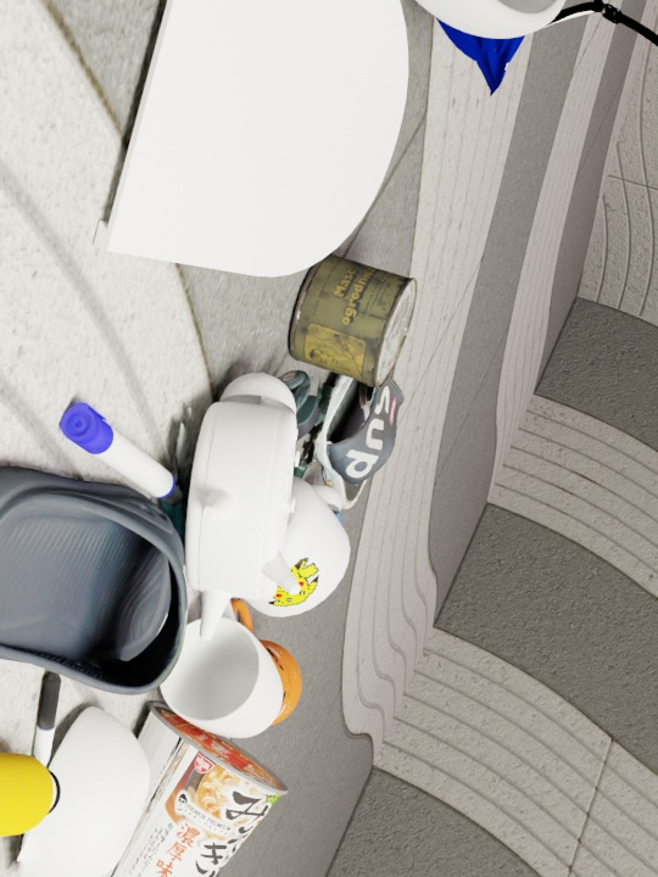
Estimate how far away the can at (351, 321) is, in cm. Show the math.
Endpoints: (369, 265), (333, 372)
Physical size ≈ 8.9 cm
Size in the image = √((369 - 333)² + (372 - 265)²) = 113 px
Focal length ≈ 1120 px
Distance = focal length · physical size / size in the image = 1120 · 8.9 / 113 = 88.2 cm
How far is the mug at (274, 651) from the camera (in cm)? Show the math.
Endpoints: (238, 599), (280, 722)
Physical size ≈ 11.3 cm
Size in the image = √((280 - 238)² + (722 - 599)²) = 130 px
Distance = focal length · physical size / size in the image = 1120 · 11.3 / 130 = 97.4 cm
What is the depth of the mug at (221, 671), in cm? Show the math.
Endpoints: (187, 624), (267, 728)
Physical size ≈ 10.3 cm
Size in the image = √((267 - 187)² + (728 - 624)²) = 131 px
Distance = focal length · physical size / size in the image = 1120 · 10.3 / 131 = 88.1 cm
